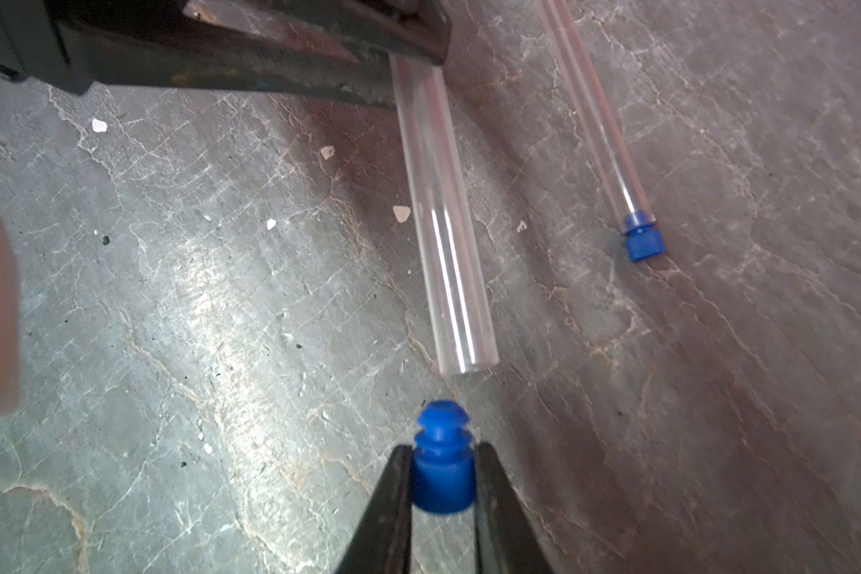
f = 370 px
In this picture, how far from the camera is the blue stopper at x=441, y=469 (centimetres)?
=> 9
